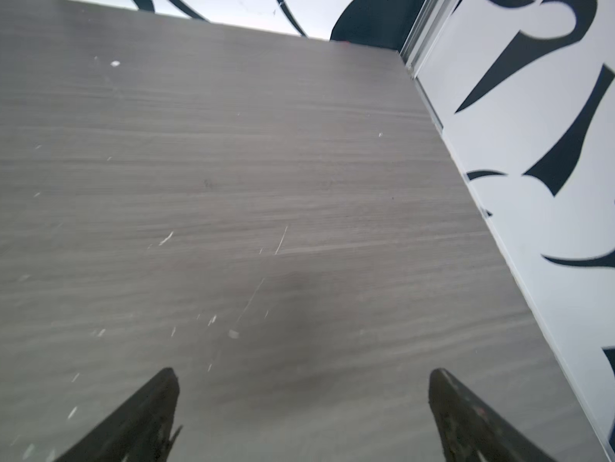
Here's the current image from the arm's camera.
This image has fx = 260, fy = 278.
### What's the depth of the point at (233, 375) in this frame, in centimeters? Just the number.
17.2

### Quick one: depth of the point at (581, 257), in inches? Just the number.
10.2

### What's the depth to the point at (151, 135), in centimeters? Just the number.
25.0

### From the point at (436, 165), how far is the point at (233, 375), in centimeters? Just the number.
31.1

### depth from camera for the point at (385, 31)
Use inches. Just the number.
17.0

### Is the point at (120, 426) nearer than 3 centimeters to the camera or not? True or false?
false

